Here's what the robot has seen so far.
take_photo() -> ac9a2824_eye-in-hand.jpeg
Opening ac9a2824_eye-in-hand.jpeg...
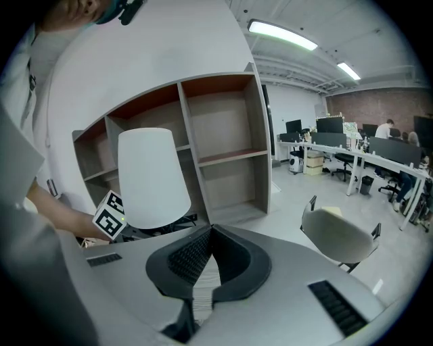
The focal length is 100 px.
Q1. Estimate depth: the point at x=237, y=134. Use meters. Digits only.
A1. 0.450

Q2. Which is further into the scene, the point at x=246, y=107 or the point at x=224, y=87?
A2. point at x=246, y=107

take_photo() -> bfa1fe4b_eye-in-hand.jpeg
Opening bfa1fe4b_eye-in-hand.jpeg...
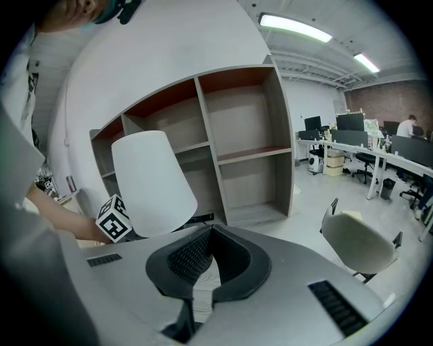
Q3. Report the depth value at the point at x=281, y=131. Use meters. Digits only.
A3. 0.326

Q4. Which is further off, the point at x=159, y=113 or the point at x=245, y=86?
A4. point at x=159, y=113

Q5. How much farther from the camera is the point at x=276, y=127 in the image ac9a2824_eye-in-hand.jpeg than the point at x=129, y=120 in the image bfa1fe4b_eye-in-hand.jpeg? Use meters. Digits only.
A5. 2.588

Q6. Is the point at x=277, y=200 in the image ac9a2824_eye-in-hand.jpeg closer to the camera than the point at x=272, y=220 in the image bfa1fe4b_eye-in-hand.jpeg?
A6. no

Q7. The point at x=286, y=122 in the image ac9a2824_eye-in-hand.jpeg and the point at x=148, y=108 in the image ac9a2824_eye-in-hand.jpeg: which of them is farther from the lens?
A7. point at x=286, y=122 in the image ac9a2824_eye-in-hand.jpeg

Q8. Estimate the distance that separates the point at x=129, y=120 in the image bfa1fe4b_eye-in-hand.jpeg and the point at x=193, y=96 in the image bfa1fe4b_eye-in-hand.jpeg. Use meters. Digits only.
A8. 0.294

